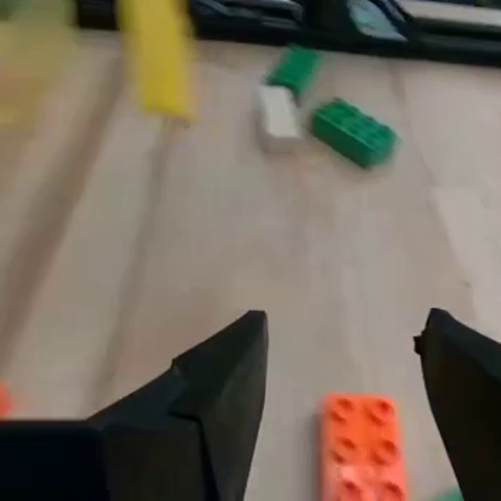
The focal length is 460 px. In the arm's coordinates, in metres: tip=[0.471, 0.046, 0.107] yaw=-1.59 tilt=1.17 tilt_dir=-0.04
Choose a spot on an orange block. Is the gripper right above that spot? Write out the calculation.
Orange block: pixel (364, 444)
Spot straight below the gripper: (316, 472)
Gap right in the image: about 0.019 m
Gap up in the image: about 0.011 m
Image right, in the arm's axes = (cos(yaw), sin(yaw)) = (cos(-1.59), sin(-1.59)) = (-0.019, -1.000)
Image up, in the arm's axes = (-sin(yaw), cos(yaw)) = (1.000, -0.019)
Move = gap right * image right + gap up * image up = 0.019 * (-0.019, -1.000) + 0.011 * (1.000, -0.019) = (0.011, -0.019) m
Target = tip + move = (0.471, 0.046) + (0.011, -0.019) = (0.482, 0.027) m
Distance to move = sqrt(0.011^2 + (-0.019)^2) = 0.022 m
Lined up (within 0.02 m)? 0.022 >= 0.02, so no
